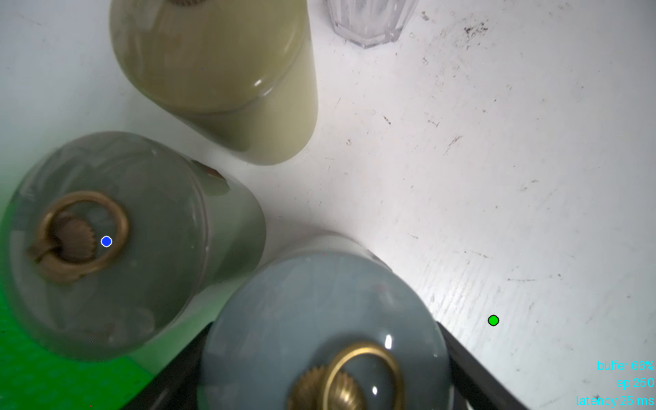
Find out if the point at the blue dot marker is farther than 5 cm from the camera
yes
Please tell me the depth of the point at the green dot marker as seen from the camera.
~15.3 cm
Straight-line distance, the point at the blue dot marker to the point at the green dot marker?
~20.8 cm
